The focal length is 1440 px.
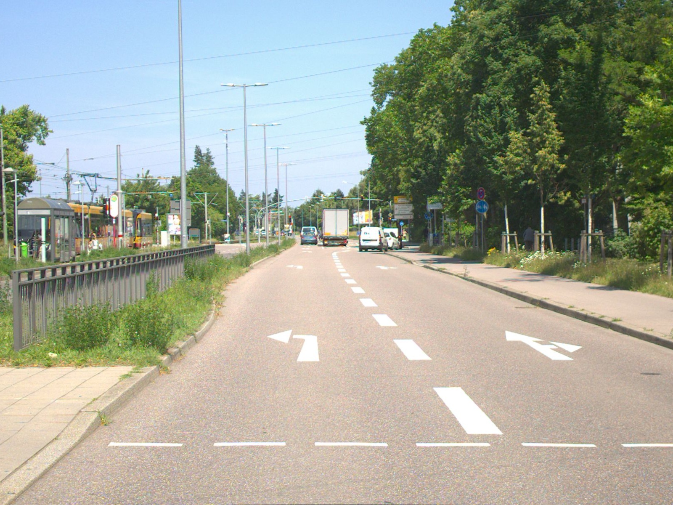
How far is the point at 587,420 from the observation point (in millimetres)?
11391

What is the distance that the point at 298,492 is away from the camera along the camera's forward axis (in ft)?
27.2

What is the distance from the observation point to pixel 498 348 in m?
18.2

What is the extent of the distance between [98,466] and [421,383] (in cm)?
542

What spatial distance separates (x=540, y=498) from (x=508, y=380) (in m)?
6.20

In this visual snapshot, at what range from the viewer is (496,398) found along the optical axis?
505 inches

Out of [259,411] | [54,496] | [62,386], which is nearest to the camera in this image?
[54,496]

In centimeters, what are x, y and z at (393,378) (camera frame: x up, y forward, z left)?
(-126, 1457, -57)

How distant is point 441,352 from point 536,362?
1.68m

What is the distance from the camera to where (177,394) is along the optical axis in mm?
13133

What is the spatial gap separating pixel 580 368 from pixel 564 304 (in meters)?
11.7

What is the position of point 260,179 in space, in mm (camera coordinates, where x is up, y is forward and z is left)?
(3579, 71148, 3736)

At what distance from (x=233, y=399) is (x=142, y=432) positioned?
1963 mm

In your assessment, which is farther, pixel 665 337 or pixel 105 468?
pixel 665 337

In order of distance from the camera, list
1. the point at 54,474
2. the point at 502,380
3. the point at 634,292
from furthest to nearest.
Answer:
the point at 634,292 → the point at 502,380 → the point at 54,474

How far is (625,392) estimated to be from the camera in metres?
13.2

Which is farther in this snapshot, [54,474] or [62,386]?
[62,386]

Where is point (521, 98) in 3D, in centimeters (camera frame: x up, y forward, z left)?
(622, 5858, -751)

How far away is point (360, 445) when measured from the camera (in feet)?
33.1

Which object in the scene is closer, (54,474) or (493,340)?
(54,474)

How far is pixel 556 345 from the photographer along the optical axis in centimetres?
1891

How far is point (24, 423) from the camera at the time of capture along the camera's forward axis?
10526 millimetres

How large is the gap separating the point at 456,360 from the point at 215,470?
7.66 m
